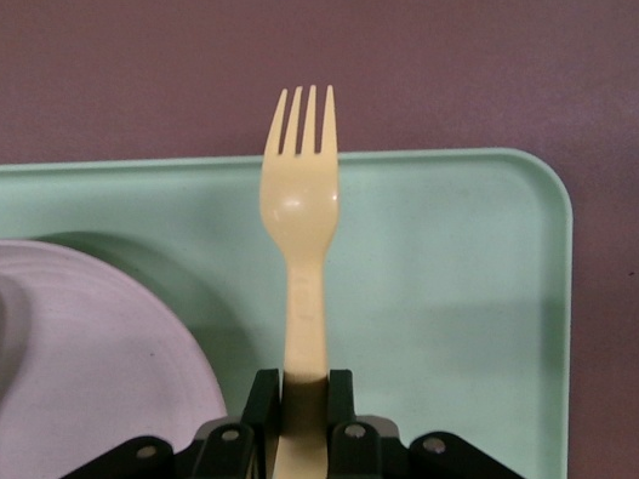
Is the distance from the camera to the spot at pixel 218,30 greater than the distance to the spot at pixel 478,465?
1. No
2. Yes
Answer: 2. Yes
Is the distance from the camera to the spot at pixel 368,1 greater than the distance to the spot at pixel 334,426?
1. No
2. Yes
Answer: 2. Yes
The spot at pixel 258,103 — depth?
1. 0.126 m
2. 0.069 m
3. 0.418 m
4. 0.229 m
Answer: 4. 0.229 m
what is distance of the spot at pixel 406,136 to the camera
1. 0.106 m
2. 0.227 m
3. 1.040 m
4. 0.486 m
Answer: 2. 0.227 m
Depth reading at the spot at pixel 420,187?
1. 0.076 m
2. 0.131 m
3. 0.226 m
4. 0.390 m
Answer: 3. 0.226 m
